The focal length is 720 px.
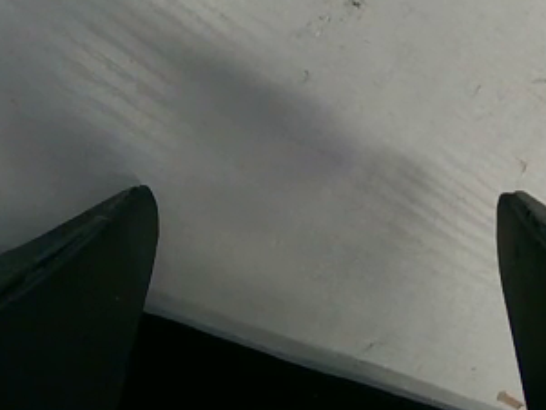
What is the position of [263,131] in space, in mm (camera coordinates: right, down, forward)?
(-2, -17, 162)

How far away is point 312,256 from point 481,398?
69 millimetres

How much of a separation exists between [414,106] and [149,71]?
64 millimetres

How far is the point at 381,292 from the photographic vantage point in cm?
18.2

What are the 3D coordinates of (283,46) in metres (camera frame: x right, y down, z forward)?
(0.002, -0.036, 0.158)

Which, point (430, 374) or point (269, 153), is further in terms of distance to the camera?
point (430, 374)

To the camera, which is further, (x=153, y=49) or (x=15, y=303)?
(x=153, y=49)

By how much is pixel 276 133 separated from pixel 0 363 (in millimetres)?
87

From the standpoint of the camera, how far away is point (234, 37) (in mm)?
155

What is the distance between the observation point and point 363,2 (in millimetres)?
162

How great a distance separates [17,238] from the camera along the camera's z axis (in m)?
0.15

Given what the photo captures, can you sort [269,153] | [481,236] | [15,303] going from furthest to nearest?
[481,236] > [269,153] > [15,303]

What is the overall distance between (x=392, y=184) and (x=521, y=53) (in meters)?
0.05

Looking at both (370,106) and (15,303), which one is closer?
(15,303)

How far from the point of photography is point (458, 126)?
6.99 inches

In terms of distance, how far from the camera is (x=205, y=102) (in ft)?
0.51

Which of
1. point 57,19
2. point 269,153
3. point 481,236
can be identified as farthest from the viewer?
point 481,236

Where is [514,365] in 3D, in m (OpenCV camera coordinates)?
(0.068, 0.045, 0.202)

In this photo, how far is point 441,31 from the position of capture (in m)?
0.17

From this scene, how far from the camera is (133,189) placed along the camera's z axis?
146mm

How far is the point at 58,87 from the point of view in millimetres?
146

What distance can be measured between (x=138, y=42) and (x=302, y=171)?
0.154 feet
